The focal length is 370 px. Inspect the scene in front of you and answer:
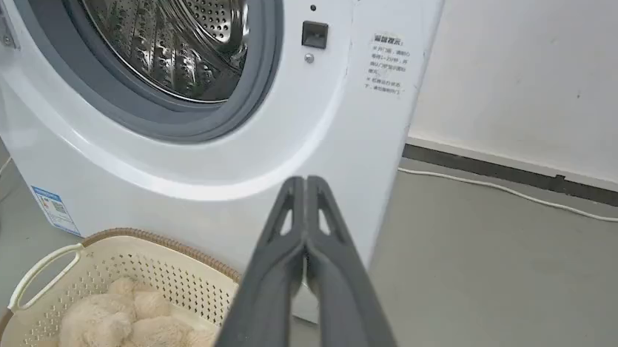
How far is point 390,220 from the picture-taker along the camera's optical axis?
811mm

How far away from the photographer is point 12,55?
0.458 m

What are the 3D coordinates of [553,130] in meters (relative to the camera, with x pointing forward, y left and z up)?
(0.815, -0.544, 0.096)

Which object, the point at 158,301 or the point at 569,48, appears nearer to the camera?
the point at 158,301

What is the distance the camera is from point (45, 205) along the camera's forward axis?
2.126 ft

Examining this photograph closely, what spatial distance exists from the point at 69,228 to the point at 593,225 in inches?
43.87

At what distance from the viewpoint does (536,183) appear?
0.893 meters

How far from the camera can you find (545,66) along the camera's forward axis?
0.741 meters

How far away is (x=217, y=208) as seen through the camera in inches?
18.71

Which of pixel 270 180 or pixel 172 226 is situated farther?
pixel 172 226

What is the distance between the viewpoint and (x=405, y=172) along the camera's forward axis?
3.063 ft

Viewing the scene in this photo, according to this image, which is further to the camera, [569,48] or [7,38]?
[569,48]

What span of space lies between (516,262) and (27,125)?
0.901 meters

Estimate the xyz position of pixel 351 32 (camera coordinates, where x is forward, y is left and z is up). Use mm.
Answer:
(287, -33, 112)

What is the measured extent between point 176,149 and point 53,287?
26.9 cm

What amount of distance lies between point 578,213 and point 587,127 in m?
0.203

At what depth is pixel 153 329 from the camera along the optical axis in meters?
0.482
